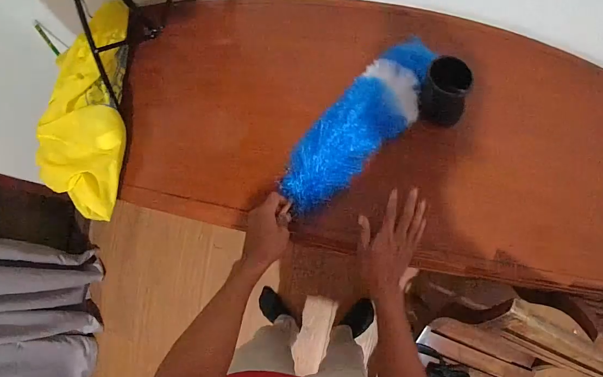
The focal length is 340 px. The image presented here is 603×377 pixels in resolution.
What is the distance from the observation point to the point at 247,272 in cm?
51.9

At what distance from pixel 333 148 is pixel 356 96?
4.44 inches

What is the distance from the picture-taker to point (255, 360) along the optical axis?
26.57 inches

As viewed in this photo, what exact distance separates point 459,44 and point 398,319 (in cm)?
58.2

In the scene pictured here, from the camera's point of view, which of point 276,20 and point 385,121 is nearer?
point 385,121

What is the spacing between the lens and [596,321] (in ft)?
1.250

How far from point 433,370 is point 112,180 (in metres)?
0.982

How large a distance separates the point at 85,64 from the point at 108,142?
0.233 meters

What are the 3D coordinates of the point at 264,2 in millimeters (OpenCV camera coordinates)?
(-103, -479, 764)

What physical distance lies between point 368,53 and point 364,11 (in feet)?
0.359

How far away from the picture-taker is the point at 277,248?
54.4 centimetres

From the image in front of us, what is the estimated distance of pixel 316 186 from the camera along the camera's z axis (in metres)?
0.592

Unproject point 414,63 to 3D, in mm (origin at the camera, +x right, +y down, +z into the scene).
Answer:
(211, -244, 588)

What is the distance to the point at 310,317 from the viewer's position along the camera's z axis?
131.9 centimetres

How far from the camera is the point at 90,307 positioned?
146.2 centimetres

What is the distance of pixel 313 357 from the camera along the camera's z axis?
127.4cm

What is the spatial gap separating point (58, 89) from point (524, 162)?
1105 millimetres

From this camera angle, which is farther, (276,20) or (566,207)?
(276,20)

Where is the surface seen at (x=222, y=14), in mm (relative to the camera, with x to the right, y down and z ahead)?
(-216, -464, 789)

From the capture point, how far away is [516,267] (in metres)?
0.548
